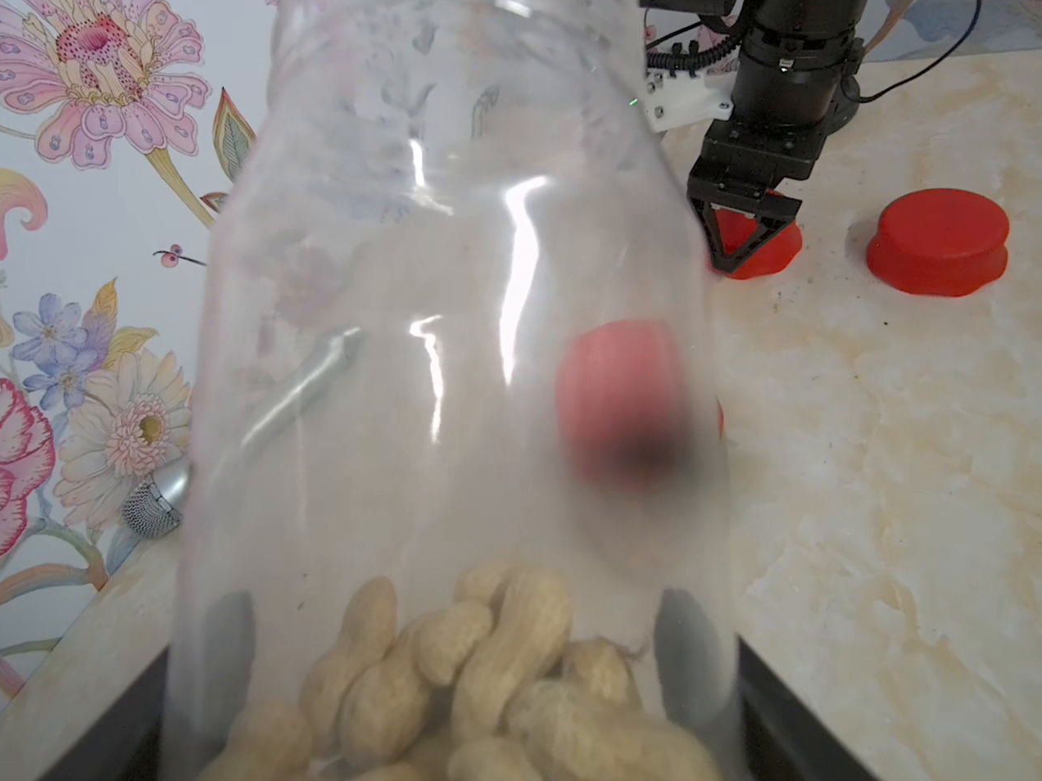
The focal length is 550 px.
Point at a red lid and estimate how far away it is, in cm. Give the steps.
Position in the image: (935, 252)
Edges: (935, 294), (941, 188)
Span in pixels = √((941 − 935)² + (294 − 188)²) = 106 px
Actual span ≈ 7.0 cm
Depth = focal length × actual span ÷ span in pixels = 550 × 7.0 ÷ 106 = 36.3 cm
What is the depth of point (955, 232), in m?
0.351
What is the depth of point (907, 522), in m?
0.286
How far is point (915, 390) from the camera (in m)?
0.326
